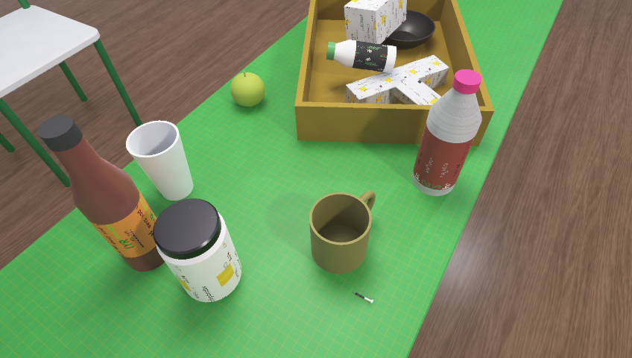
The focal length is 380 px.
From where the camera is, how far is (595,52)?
78.84 inches

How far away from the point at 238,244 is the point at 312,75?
385mm

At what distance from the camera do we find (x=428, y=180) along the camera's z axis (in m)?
0.546

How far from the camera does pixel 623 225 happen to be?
52.98 inches

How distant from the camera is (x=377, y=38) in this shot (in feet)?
2.336

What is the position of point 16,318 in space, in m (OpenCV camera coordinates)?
(-0.365, 0.170, 0.464)

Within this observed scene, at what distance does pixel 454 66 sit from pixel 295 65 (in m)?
0.314

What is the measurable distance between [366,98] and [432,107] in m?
0.182

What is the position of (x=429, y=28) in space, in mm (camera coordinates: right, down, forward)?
(240, -317, 804)

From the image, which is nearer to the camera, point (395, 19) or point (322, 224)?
point (322, 224)

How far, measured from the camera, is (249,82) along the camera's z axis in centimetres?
66.0

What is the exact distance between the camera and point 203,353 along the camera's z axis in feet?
1.425

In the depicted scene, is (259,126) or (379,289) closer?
(379,289)

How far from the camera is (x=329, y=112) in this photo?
23.28 inches

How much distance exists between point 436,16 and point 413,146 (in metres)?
0.405

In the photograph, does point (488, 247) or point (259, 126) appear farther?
point (488, 247)

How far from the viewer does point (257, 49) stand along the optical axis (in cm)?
208.8
